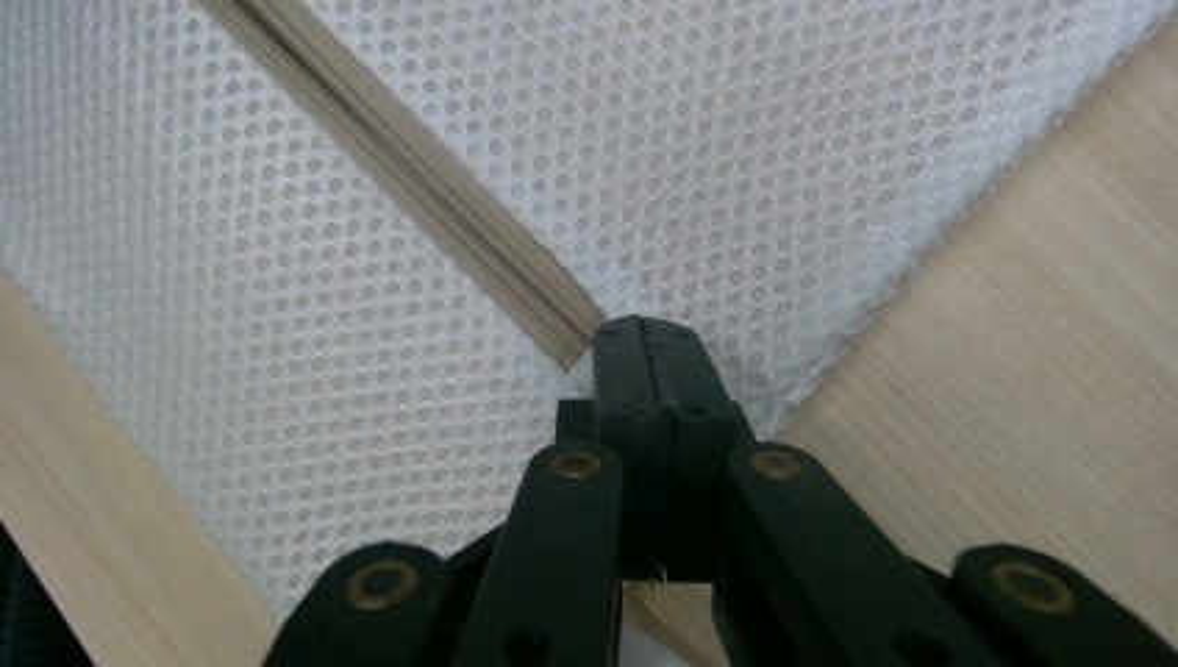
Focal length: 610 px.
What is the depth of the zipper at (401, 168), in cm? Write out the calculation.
Actual span ~ 1.5 cm
Opposite edges: (383, 187), (435, 136)
Span in the image = sqrt((435 - 383)**2 + (187 - 136)**2) = 73 px
Distance from the camera = focal length * actual span / span in the image = 610 * 1.5 / 73 = 12.5 cm
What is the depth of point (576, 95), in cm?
11.8
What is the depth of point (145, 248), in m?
0.13
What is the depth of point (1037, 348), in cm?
10.5
